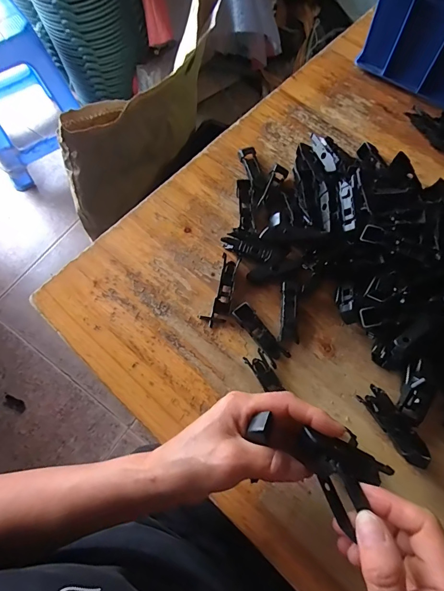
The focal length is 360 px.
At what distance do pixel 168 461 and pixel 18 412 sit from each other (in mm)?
1000

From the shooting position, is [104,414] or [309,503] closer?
[309,503]

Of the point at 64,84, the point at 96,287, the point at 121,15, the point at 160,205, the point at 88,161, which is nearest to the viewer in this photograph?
the point at 96,287

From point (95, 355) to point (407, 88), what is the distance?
1.629ft

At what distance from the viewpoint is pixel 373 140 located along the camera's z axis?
44.8 cm

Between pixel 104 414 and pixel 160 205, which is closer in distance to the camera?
pixel 160 205

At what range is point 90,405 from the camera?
1.047 m

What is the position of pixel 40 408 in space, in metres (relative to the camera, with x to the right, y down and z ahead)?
(-0.527, 0.329, 1.049)

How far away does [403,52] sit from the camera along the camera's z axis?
434 mm

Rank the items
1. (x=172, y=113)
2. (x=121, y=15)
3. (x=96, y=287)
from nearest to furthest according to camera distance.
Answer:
(x=96, y=287) → (x=172, y=113) → (x=121, y=15)

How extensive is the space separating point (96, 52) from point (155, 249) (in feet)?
3.348

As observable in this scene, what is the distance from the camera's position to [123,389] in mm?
340

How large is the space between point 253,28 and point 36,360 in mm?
1205

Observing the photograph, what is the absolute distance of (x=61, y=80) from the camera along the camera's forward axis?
1235 mm

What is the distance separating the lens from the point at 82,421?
3.407 ft

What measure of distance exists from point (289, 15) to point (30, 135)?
1077mm

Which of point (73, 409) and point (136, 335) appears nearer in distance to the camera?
point (136, 335)

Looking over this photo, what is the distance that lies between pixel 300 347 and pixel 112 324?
19.0 centimetres

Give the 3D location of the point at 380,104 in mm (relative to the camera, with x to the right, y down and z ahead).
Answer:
(203, -245, 463)

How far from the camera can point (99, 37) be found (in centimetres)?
106.8

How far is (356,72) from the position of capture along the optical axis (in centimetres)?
48.0

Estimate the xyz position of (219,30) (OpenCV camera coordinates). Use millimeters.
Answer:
(-7, -848, 1157)

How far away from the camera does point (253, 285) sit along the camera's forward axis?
377 millimetres
